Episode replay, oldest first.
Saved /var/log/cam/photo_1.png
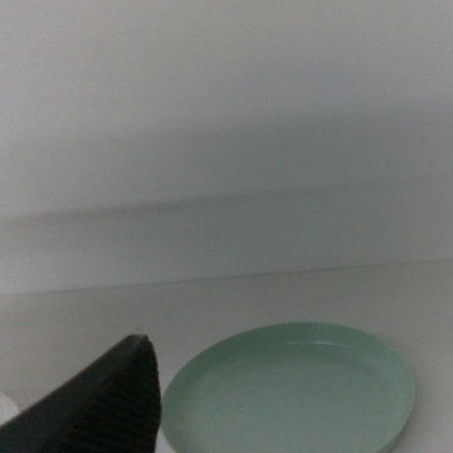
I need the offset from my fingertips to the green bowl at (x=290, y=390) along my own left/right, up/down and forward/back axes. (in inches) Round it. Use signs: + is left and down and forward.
[1, 8, 11]
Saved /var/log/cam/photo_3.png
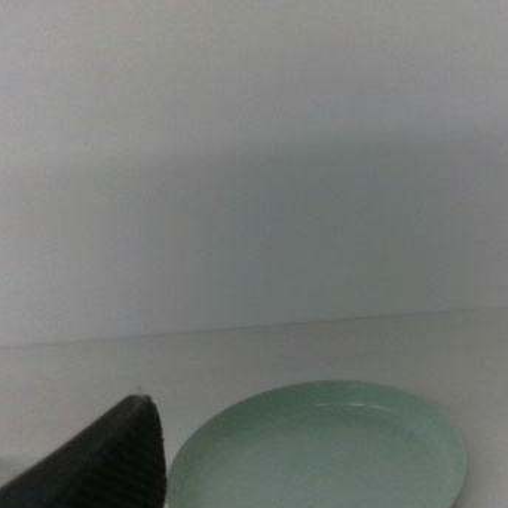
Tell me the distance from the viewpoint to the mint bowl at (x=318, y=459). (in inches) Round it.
18
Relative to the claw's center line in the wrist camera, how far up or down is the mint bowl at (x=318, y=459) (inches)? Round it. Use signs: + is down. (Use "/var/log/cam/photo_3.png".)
8
